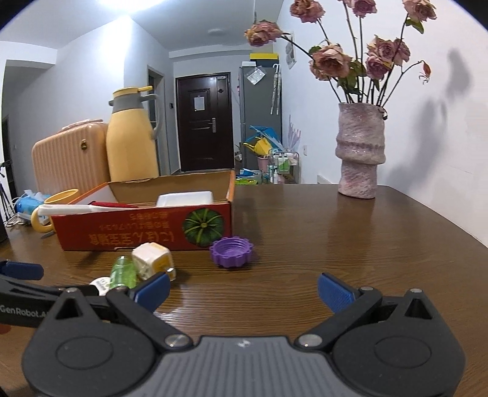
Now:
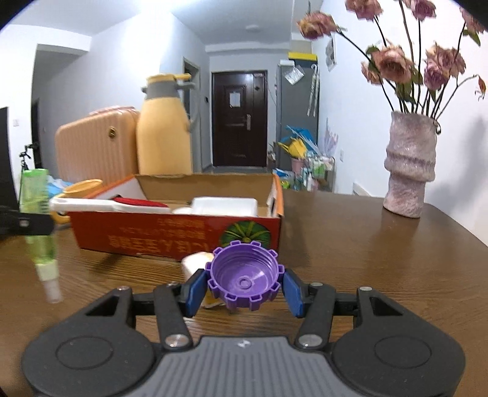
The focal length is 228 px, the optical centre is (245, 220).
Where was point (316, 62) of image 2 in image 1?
[277, 61]
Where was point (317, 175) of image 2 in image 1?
[283, 170]
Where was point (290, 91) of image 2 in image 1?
[252, 92]
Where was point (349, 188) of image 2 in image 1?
[314, 180]
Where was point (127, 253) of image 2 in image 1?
[106, 249]
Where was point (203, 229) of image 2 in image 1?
[167, 219]
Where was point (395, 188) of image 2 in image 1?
[347, 173]
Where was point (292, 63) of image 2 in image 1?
[253, 63]
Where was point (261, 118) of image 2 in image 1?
[226, 119]
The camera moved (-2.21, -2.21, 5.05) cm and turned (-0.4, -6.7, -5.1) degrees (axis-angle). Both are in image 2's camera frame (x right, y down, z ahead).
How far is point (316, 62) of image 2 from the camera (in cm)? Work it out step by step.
Same point in image 1: (277, 61)
Lens distortion: too large to triangulate
Depth by eye ≈ 240.3 cm
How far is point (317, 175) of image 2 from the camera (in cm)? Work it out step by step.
Same point in image 1: (283, 170)
Lens distortion: small
Without the rotation = (283, 170) rotated by (0.4, 6.7, 5.1) degrees = (316, 172)
Disparity in y = 172 − 175 = -3 px, too small to triangulate
Depth by eye ≈ 187.5 cm
